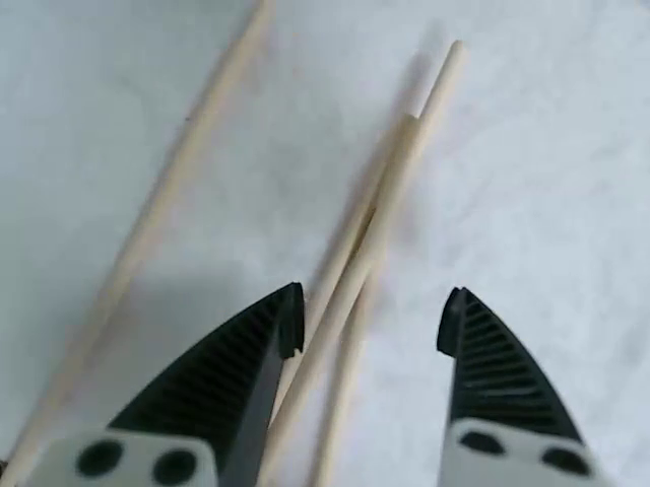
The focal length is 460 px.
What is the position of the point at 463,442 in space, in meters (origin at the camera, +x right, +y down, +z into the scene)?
(0.022, 0.034, 0.079)

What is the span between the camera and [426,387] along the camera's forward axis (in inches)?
6.45

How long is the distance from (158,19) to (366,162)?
7.9 cm

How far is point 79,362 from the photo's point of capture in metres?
0.169

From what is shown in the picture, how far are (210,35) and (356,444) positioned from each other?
150 millimetres

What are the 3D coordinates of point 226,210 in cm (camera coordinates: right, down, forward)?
(-3.7, -1.1, 15.5)

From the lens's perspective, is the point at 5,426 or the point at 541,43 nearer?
the point at 541,43

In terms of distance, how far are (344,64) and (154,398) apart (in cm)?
10.9

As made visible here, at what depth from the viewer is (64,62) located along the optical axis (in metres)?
0.148

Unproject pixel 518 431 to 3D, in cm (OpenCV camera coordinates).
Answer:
(3.3, 3.3, 8.2)

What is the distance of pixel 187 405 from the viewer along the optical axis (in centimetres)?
8.9

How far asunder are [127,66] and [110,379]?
0.111 meters

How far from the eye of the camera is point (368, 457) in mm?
170

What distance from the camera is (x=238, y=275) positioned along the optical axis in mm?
160

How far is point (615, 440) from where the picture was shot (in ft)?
0.534

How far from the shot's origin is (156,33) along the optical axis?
145mm

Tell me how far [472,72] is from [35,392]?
19.2 centimetres

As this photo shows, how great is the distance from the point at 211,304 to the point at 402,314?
6.7 centimetres

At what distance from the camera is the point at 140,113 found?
0.150 meters
